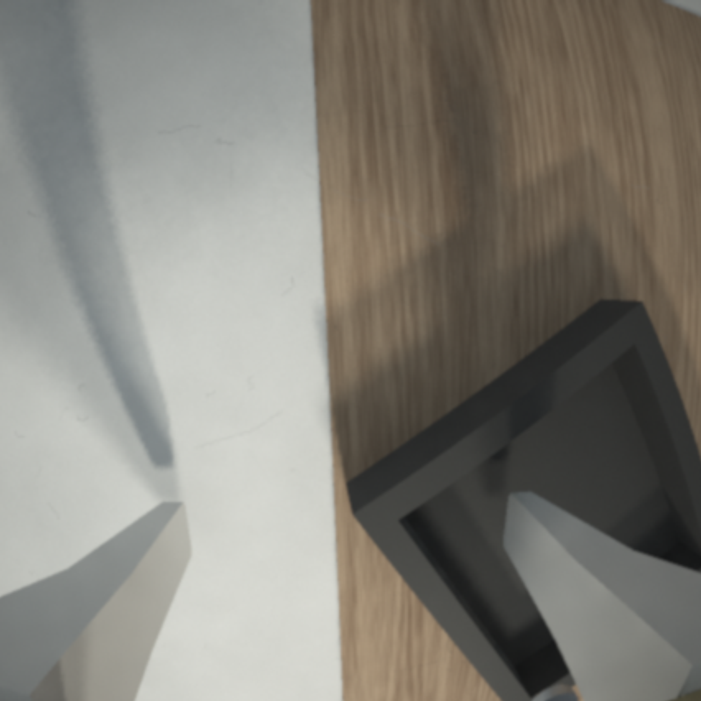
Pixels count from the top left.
Is the point at (583, 58) to the gripper's left or to its right? Reply in plain English.
Right, judging by the image.
Let me know the depth of the point at (255, 101). [inches] Reply in plain English.
Close to 4.4 inches.
how far to the tray at (570, 461) from the fingertips
[inches] Reply in plain English.
Around 2.6 inches, I'd say.
Which direction and how far sideways to align the fingertips with the point at (255, 101) in inches? Reply in plain English.
Close to 1.0 inches left.
TCP to the point at (37, 369), side/vertical/depth components in inches? Reply in plain English.
Looks like 3.4 inches left, 1.6 inches up and 0.4 inches forward.
Estimate how far from the lens the point at (583, 58) is. [inches] Reply in plain English.
Estimated at 4.3 inches.
